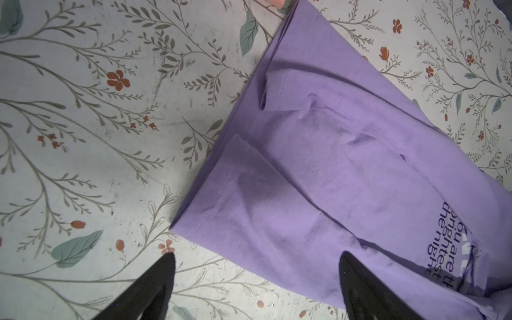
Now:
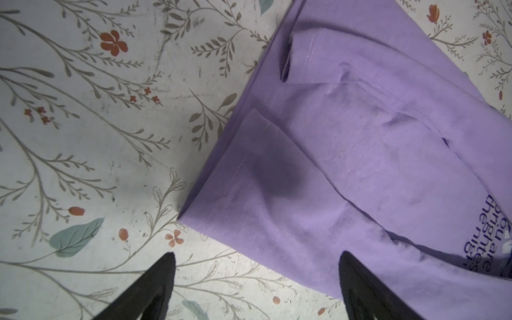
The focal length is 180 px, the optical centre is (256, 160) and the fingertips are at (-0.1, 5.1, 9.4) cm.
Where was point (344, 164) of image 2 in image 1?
[316, 178]
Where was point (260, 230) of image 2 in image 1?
[243, 237]
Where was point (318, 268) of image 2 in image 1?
[294, 271]
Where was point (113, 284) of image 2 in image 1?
[109, 292]
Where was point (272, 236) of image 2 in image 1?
[253, 242]
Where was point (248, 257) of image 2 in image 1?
[234, 263]
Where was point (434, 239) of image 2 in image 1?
[400, 244]
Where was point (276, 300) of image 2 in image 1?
[260, 304]
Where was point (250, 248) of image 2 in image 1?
[234, 253]
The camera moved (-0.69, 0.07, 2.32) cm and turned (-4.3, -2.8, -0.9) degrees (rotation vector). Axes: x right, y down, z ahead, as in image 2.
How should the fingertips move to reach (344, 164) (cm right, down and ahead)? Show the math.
Match in image 1: (316, 178)
Lens distortion: small
Corrected for the turn = (316, 178) rotated by (4.3, 2.8, 0.9) degrees = (325, 166)
Disparity in x = 325 - 344 = -19 px
Pixels from centre = 325 - 256 = 69 px
Depth = (focal length × move right - pixels from centre × move ahead) / disparity = (180 × (-0.69) - 69 × 2.32) / (-19) = (-124.2 - 160.08) / (-19) = -284.28 / (-19) = 15.0 cm
Right of the camera = (x - centre x) × depth / focal length = (344 - 256) × 15.0 / 180 = 7.3 cm
Down from the camera = (y - centre y) × depth / focal length = (164 - 160) × 15.0 / 180 = 0.3 cm
From the fingertips = (right, down, depth) - fingertips = (7.3, 0.3, 15.0) - (-0.1, 5.1, 9.4) = (7.4, -4.8, 5.6) cm
Would the fingertips close on that exact spot? no
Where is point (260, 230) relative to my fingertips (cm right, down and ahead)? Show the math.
Match in image 1: (243, 237)
Lens distortion: small
Corrected for the turn = (243, 237) rotated by (4.3, 2.8, 0.9) degrees = (251, 221)
Disparity in x = 251 - 260 = -9 px, too small to triangulate
Estimated depth ≈ 13.8 cm
Right of the camera ≈ 0.4 cm
Down from the camera ≈ 5.0 cm
From the fingertips = (right, down, depth) - fingertips = (0.4, 5.0, 13.8) - (-0.1, 5.1, 9.4) = (0.5, -0.1, 4.4) cm
Would the fingertips close on that exact spot? no
